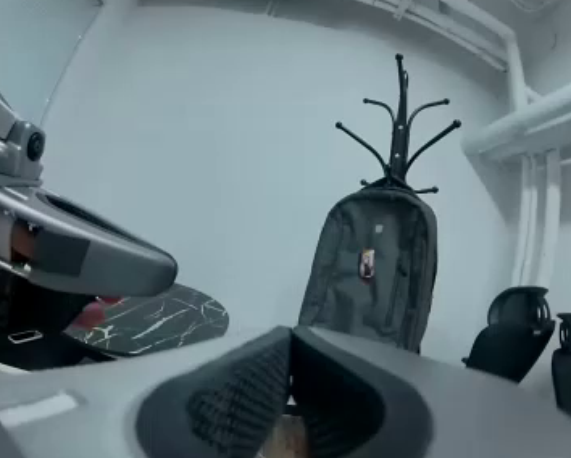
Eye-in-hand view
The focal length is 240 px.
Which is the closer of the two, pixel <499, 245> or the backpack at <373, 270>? The backpack at <373, 270>.
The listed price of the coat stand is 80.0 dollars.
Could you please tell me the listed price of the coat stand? 80.0 dollars
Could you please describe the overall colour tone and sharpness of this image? Cool bluish tint, slightly soft
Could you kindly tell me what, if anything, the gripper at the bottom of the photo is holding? Nothing clearly visible in its grip
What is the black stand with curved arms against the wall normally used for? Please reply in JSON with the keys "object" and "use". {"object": "coat rack", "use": "hanging coats, hats and bags"}
